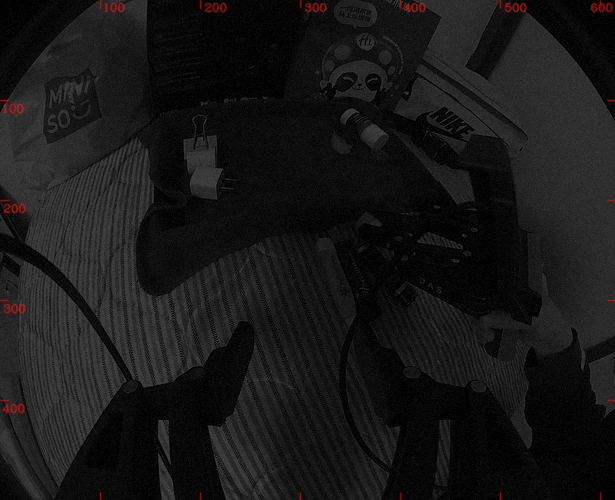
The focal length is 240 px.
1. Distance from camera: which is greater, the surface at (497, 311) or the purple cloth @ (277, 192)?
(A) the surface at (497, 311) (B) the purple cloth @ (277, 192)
B
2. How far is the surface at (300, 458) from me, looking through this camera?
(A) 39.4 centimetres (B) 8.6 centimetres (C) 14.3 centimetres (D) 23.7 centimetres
C
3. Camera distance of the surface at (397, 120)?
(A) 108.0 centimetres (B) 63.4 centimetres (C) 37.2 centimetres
C
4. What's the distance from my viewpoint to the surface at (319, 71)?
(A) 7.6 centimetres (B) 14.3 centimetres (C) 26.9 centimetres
C
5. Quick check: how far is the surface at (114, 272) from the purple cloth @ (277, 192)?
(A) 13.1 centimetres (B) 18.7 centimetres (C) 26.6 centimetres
B
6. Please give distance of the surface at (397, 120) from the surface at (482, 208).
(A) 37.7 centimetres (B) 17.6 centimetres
A
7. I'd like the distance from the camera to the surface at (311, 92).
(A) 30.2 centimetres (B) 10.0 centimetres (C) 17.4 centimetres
A
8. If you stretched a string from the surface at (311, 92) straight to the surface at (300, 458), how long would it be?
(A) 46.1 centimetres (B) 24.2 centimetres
A
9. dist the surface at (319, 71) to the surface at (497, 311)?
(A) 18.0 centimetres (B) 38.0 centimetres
B
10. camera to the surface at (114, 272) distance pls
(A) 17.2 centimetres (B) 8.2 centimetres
A
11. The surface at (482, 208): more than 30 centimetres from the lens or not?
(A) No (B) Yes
A
